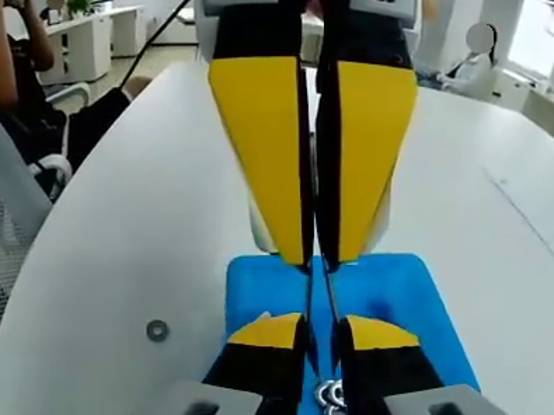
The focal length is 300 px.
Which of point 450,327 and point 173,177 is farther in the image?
point 173,177

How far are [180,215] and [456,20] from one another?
4.695m

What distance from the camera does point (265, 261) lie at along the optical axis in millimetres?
167

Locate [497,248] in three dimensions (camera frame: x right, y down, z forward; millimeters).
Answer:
(235, 51, 256)

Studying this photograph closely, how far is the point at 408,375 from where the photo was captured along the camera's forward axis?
0.065m

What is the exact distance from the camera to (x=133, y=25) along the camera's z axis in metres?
3.181

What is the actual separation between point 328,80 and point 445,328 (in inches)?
5.75

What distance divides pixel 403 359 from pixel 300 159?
0.064 meters

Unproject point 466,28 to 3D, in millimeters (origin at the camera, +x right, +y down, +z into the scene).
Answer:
(2530, -2473, 2921)

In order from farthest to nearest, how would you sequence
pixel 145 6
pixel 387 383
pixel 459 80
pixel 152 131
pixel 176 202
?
pixel 145 6 > pixel 459 80 > pixel 152 131 > pixel 176 202 > pixel 387 383

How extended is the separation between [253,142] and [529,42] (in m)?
5.627

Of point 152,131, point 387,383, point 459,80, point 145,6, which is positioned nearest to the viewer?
point 387,383

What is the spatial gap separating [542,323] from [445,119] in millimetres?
492

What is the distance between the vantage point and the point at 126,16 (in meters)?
3.053

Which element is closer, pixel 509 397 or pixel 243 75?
pixel 243 75

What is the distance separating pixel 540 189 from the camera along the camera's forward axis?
1.193 ft

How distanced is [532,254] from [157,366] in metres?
0.383

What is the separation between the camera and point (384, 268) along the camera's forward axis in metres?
0.179

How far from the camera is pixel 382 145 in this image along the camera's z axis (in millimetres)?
68

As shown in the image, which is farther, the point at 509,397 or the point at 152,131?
the point at 152,131

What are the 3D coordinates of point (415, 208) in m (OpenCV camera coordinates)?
(0.151, 0.002, 0.299)

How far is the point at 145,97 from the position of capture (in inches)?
18.56

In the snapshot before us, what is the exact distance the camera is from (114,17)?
3002mm
